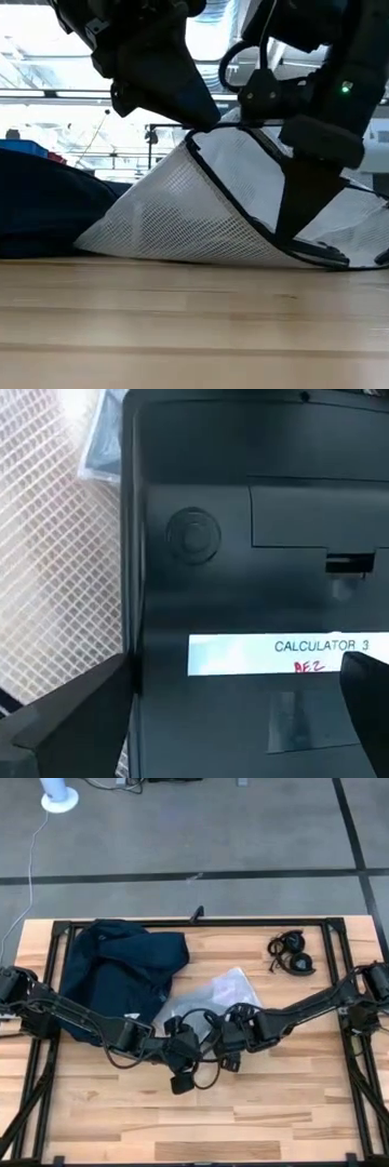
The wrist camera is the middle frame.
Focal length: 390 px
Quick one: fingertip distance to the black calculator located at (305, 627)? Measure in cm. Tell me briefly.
Measured from the fingertips, the black calculator located at (305, 627) is 2.1 cm away.
